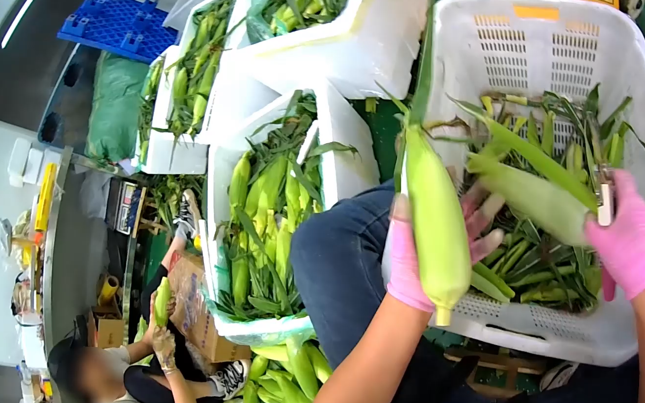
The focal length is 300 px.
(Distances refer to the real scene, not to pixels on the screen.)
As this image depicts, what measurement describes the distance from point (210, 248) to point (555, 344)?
0.836m

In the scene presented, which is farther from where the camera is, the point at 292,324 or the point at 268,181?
the point at 268,181

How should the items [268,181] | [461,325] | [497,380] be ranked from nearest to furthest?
[461,325] < [497,380] < [268,181]

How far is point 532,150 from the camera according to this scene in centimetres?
26.1

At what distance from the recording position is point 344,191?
0.622m

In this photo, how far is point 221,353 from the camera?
3.089 ft

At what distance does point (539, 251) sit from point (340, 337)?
0.472 metres

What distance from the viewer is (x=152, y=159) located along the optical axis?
119.1 cm

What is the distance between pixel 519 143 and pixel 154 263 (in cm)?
211.8

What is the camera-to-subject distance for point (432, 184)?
31.3 cm

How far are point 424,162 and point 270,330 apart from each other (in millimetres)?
508

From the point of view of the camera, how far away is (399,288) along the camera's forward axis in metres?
0.334

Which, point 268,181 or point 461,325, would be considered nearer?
point 461,325

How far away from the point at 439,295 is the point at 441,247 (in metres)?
0.051

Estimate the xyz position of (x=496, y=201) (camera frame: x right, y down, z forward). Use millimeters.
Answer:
(200, -3, 306)

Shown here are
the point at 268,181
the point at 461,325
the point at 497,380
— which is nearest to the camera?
the point at 461,325

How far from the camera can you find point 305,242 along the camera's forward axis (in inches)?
17.70

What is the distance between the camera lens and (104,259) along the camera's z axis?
83.65 inches

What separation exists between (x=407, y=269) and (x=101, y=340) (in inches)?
82.53

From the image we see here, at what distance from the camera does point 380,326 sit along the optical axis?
0.341 meters

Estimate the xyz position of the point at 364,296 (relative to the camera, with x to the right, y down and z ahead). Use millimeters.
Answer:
(59, 135, 414)

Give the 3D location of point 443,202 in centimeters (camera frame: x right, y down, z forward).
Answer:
(12.8, -0.1, 30.1)
